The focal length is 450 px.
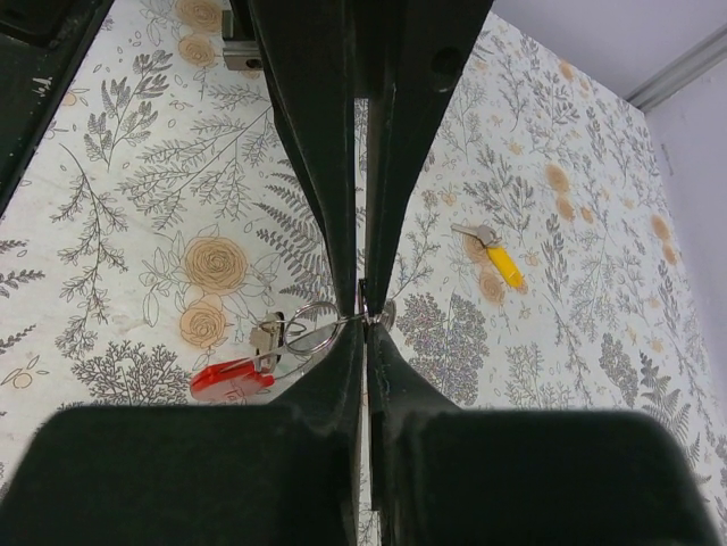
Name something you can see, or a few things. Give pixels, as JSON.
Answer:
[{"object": "wire ring", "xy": [312, 328]}]

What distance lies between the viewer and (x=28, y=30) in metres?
0.27

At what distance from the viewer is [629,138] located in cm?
65.6

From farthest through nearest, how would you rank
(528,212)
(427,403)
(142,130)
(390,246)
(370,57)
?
(528,212) → (142,130) → (390,246) → (370,57) → (427,403)

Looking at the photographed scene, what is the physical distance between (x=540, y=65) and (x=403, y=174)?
0.59 metres

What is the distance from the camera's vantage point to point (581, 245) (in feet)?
1.61

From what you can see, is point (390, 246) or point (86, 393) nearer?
point (390, 246)

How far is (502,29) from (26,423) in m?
0.65

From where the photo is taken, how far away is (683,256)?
60.5 cm

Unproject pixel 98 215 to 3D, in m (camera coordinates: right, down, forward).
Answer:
(-0.159, -0.037, 0.260)

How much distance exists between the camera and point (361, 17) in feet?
0.33

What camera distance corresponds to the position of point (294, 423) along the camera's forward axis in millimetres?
37

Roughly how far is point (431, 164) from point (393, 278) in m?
0.13

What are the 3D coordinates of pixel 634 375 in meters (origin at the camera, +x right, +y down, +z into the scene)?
(0.276, 0.101, 0.456)

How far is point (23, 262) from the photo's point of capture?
9.19 inches

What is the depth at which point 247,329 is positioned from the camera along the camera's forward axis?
279mm

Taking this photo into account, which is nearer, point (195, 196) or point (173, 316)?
point (173, 316)

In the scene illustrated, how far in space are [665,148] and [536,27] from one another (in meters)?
0.28
